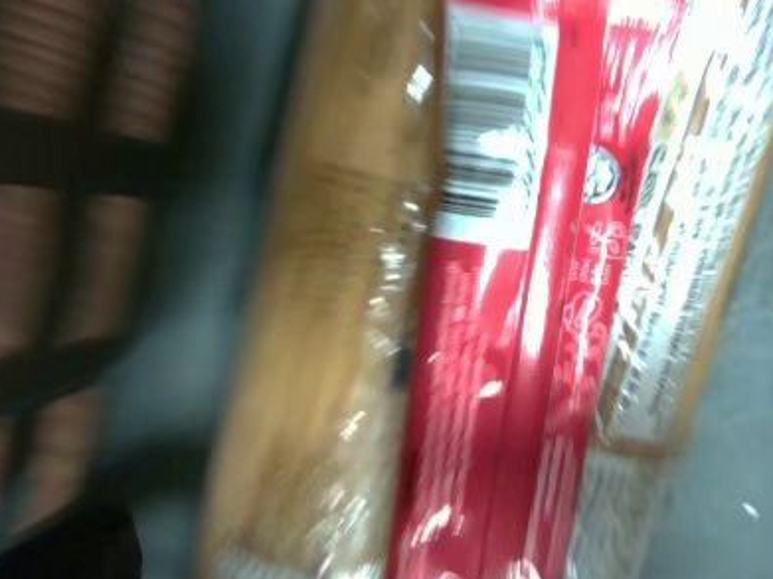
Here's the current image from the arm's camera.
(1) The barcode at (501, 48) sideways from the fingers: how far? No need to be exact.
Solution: Right by 6mm
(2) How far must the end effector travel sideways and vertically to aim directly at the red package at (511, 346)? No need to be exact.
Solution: Right by 7mm and up by 25mm
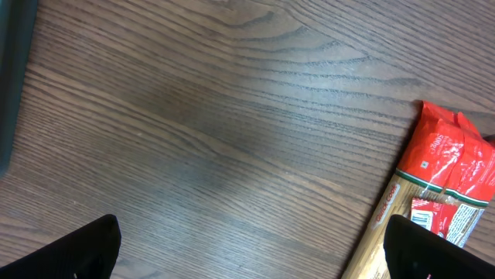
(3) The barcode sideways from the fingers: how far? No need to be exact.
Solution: Right by 149mm
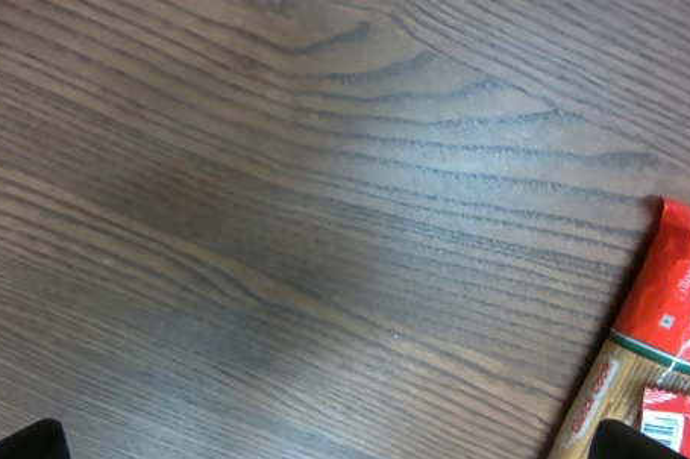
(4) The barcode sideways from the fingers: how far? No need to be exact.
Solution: Right by 150mm
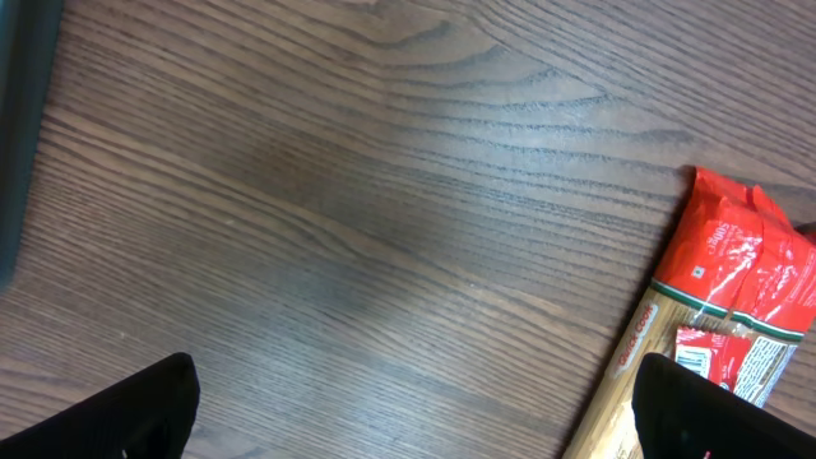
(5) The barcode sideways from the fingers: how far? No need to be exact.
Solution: Right by 148mm
